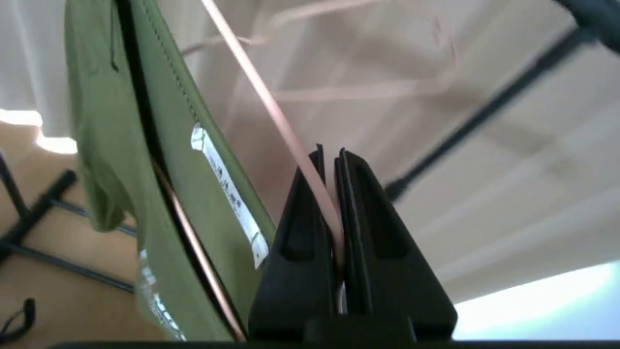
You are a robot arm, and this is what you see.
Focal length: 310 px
The spot at (499,312) and the spot at (132,318): which of them is farther from the lens?
The spot at (499,312).

farther from camera: the spot at (422,206) or the spot at (528,156)?
The spot at (422,206).

Depth of the spot at (363,82) from the viewer?
25.2 inches.

Can you tell how far the spot at (503,142) is from the camera?
26.9 inches.

Tell me if the spot at (432,140) is beyond 35 inches from the camera. Answer yes or no.
No.

